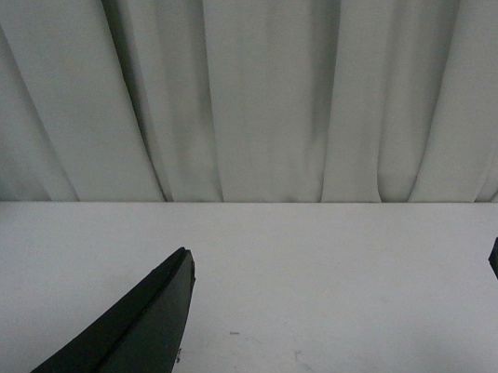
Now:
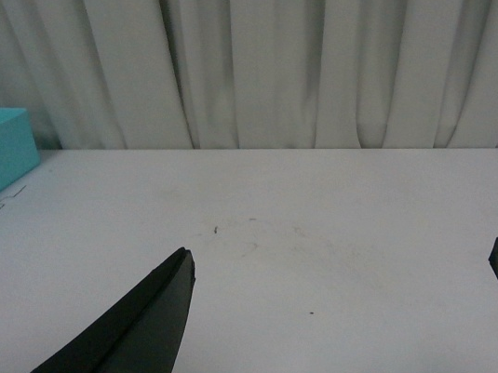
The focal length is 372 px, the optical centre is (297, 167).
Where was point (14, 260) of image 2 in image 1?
[16, 259]
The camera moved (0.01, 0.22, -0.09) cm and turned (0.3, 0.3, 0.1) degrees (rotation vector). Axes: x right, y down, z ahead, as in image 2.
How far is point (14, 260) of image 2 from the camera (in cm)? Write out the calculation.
Same point in image 1: (16, 259)
Lens distortion: small
With the camera's turn undone = (16, 259) rotated by (-0.3, -0.3, -0.1) degrees = (13, 262)
Disparity in y = 262 - 260 = 2 px, too small to triangulate
Depth by eye ≈ 46.1 cm
